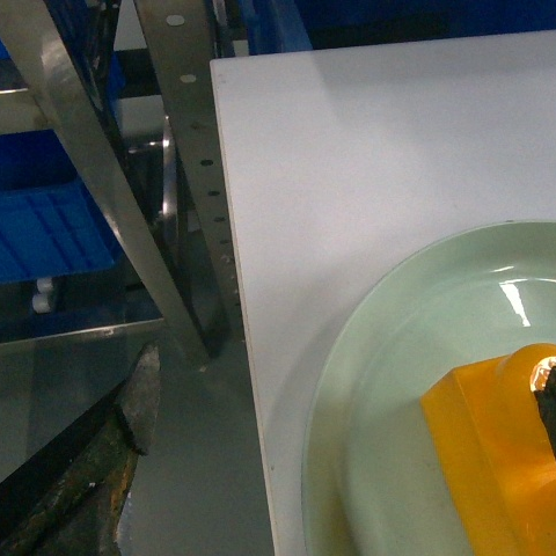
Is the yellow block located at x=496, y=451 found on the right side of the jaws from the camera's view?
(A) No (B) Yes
(B) Yes
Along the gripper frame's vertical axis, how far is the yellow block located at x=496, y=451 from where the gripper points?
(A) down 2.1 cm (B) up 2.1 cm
(A) down 2.1 cm
